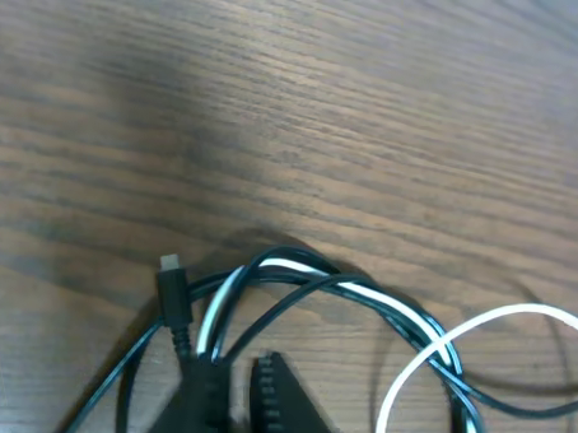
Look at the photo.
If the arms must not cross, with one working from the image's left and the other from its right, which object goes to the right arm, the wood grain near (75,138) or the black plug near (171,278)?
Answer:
the black plug
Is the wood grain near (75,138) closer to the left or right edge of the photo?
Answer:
left
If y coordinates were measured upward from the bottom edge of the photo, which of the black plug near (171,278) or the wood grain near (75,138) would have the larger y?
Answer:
the wood grain
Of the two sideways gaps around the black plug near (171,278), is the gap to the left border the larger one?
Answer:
no
